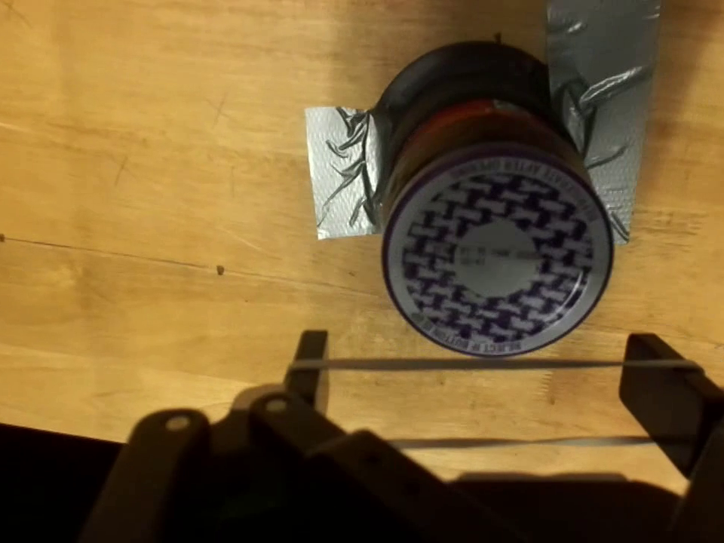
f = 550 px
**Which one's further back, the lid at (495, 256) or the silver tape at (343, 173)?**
It would be the silver tape.

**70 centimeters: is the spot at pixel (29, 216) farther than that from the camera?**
Nope

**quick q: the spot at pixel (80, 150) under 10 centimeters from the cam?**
Nope

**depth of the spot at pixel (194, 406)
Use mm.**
Its depth is about 369 millimeters.

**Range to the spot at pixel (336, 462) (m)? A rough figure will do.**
Depth: 0.09 meters.

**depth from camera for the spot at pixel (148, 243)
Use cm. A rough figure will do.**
Roughly 32 centimeters from the viewpoint.

